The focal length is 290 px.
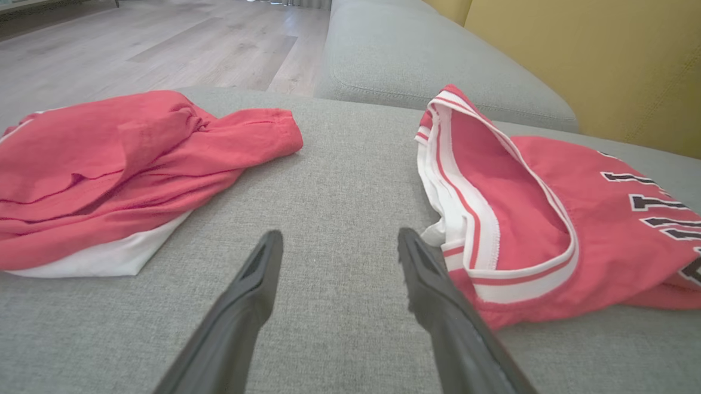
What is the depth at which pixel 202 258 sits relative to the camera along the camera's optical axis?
17.2cm

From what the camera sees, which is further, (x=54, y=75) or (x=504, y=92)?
(x=54, y=75)

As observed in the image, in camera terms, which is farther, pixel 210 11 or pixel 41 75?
pixel 210 11

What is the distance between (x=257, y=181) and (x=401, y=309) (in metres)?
0.144

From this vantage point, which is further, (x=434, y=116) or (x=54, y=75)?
(x=54, y=75)

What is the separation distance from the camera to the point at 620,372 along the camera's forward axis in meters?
0.154

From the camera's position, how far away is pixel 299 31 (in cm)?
226.2

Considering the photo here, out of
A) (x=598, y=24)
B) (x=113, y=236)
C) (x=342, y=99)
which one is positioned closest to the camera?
(x=113, y=236)

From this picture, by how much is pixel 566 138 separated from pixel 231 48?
6.040ft

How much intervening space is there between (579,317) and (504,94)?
53.9 cm

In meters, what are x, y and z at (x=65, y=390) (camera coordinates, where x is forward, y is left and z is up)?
(0.116, 0.129, -0.088)

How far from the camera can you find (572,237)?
171 mm

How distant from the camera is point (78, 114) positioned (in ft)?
0.704

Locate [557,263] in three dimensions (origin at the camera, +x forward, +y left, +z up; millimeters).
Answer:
(157, -112, -36)

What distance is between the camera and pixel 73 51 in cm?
139.4

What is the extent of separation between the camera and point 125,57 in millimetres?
1419

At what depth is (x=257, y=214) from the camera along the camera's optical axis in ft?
0.665

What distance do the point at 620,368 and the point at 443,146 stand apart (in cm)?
17.7

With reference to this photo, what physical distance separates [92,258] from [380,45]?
0.708 meters

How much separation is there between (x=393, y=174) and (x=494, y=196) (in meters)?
0.083

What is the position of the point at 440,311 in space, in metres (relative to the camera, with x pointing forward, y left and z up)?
(0.074, -0.023, -0.029)

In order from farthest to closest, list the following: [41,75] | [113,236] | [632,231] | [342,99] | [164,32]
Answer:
[164,32], [41,75], [342,99], [632,231], [113,236]

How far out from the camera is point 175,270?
16.4 cm
